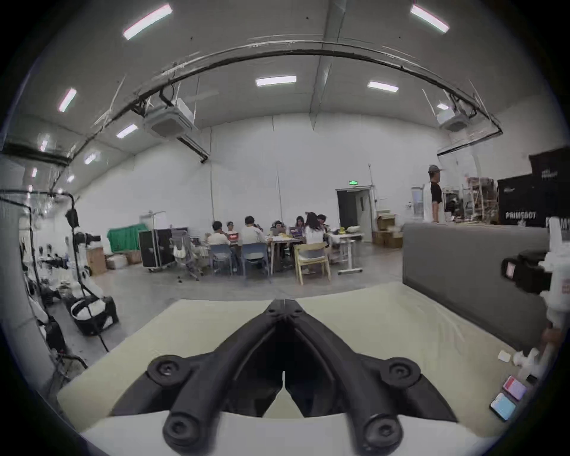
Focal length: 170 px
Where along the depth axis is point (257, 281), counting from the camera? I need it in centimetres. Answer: 319.6 centimetres
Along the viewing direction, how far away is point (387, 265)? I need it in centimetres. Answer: 312.0 centimetres
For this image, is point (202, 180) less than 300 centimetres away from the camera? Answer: No
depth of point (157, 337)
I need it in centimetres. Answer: 68.7 centimetres
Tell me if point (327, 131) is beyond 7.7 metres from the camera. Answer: No
